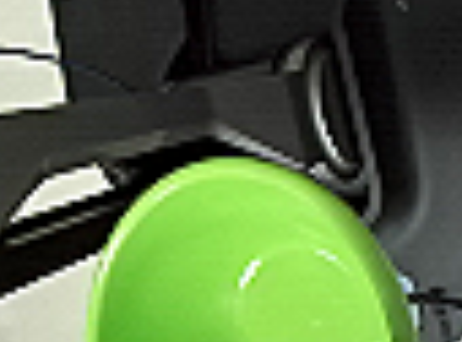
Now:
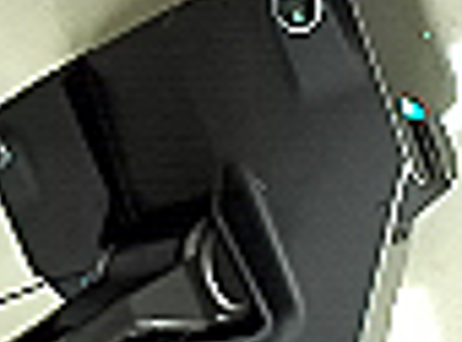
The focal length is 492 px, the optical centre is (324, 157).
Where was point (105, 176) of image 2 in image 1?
[188, 4]
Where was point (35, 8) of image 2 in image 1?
out of view
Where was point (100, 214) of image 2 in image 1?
[170, 53]
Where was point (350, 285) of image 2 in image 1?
out of view
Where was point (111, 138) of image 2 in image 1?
out of view
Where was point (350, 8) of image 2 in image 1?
out of view
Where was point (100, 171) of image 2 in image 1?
out of view
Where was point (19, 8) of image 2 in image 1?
out of view
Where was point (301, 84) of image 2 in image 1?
out of view
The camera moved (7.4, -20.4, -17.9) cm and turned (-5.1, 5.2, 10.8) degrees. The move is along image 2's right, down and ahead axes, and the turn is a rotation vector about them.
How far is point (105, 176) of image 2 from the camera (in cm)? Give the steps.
In image 1: (188, 4)
Lens distortion: small
With the camera's turn undone = (188, 4) rotated by (5.1, -5.2, -10.8) degrees = (101, -16)
Shift in y = -16 - 176 = -192 px
Pixels from centre = -16 - 157 = -173 px
Depth = (focal length * move down - pixels from centre * move ahead) / shift = (492 * (-20.4) - (-173) * (-17.9)) / (-192) = (-10036.8 - 3096.7) / (-192) = -13133.5 / (-192) = 68.4 cm
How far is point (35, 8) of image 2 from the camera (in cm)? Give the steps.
In image 1: out of view, so can't triangulate
Depth: about 95.4 cm
